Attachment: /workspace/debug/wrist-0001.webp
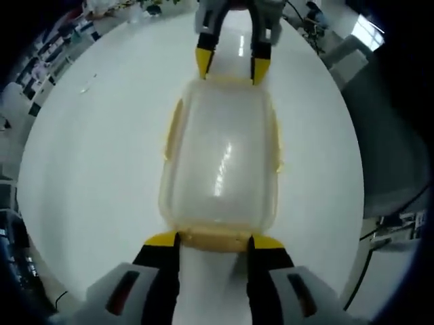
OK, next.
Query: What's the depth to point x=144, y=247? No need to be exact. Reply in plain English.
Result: In this image, the depth of point x=144, y=247 is roughly 76 mm.
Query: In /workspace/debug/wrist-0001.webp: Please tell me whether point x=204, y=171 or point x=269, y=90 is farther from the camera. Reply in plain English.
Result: For point x=204, y=171 versus point x=269, y=90, the deeper object is point x=269, y=90.
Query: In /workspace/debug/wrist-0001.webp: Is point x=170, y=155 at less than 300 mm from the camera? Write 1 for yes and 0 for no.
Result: 1
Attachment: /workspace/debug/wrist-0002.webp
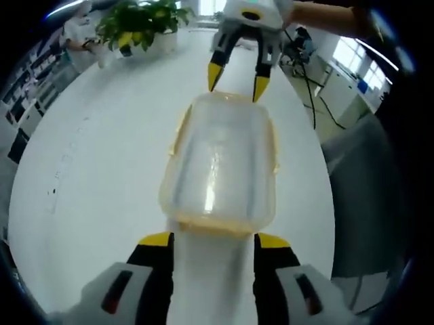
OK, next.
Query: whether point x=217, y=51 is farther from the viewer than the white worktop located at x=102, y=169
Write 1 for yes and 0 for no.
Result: 0
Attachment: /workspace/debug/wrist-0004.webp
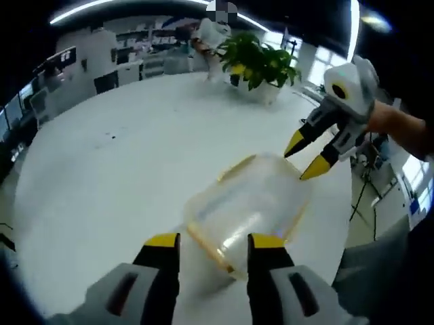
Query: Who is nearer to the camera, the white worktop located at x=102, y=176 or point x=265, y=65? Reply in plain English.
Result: Between the white worktop located at x=102, y=176 and point x=265, y=65, the one closer to the camera is the white worktop located at x=102, y=176.
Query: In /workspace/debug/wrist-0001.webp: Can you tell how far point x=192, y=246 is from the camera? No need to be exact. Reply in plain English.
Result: Point x=192, y=246 sits 109 mm from the camera.
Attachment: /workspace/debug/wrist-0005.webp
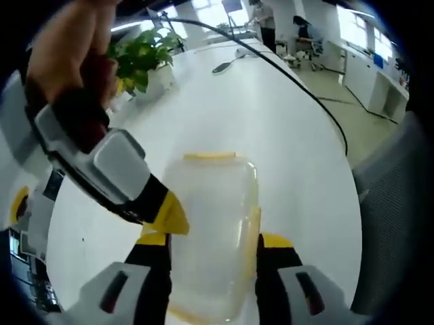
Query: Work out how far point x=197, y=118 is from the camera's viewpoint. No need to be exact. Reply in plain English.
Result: The z-distance from the camera to point x=197, y=118 is 328 mm.
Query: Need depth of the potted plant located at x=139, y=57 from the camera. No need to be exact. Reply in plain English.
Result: The potted plant located at x=139, y=57 sits 325 mm from the camera.
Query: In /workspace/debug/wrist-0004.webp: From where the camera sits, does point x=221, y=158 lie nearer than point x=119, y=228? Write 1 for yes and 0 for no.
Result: 0
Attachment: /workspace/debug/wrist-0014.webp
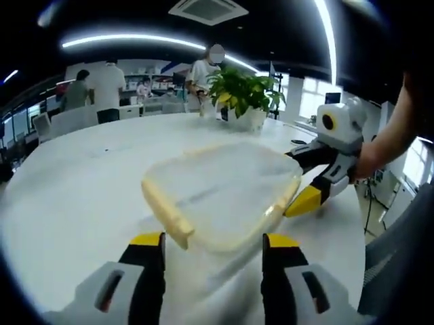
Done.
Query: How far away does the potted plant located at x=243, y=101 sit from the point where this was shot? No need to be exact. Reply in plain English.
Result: The camera is separated from the potted plant located at x=243, y=101 by 562 mm.
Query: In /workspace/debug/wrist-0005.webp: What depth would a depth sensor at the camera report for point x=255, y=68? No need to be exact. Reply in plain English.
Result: The camera sees point x=255, y=68 at a depth of 438 mm.
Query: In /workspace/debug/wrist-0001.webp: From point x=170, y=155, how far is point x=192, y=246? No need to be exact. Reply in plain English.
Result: distance from point x=170, y=155 to point x=192, y=246 is roughly 88 mm
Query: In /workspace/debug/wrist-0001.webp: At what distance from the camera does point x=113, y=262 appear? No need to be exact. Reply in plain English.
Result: From the lens, point x=113, y=262 is about 111 mm away.
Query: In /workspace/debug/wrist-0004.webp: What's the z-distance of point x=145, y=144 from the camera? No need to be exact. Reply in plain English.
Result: The photo places point x=145, y=144 at a depth of 300 mm.
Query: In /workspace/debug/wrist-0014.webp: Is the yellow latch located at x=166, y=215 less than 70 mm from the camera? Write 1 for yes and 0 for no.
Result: 0
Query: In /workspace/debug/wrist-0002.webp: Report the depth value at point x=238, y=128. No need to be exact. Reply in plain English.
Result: The range from the camera to point x=238, y=128 is 245 mm.
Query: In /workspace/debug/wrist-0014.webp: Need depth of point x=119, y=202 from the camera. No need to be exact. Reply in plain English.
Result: Relative to the camera, point x=119, y=202 sits at a depth of 166 mm.
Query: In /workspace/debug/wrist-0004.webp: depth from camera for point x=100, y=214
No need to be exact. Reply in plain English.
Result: Point x=100, y=214 sits 174 mm from the camera.
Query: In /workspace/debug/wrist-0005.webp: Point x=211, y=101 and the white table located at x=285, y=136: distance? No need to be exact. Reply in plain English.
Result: Point x=211, y=101 and the white table located at x=285, y=136 sit about 219 mm from each other.
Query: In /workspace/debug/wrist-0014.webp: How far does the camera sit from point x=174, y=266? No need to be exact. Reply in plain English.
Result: The distance from the camera to point x=174, y=266 is 106 mm.
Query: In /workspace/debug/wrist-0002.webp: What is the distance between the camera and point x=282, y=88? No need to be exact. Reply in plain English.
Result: From the lens, point x=282, y=88 is about 368 mm away.
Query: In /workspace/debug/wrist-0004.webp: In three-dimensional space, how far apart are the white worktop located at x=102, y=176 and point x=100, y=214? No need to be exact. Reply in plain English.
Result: The white worktop located at x=102, y=176 and point x=100, y=214 are 86 mm apart.
